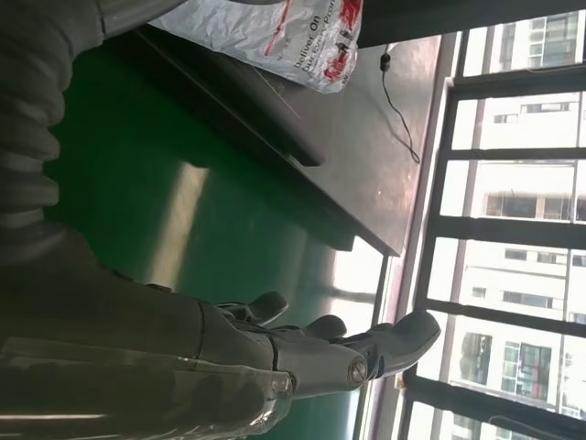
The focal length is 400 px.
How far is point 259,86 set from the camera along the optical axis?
11.91 inches

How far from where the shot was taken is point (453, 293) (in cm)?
217.3

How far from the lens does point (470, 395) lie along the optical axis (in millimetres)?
1960

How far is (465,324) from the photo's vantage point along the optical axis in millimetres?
2103

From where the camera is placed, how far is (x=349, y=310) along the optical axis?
1.967 feet

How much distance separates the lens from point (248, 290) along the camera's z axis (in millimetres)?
420

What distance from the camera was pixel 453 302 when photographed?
2.155m

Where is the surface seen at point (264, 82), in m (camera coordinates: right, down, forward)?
(-0.021, -0.105, 0.306)

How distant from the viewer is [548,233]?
1.967 metres

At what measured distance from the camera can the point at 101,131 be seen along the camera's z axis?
0.283 metres
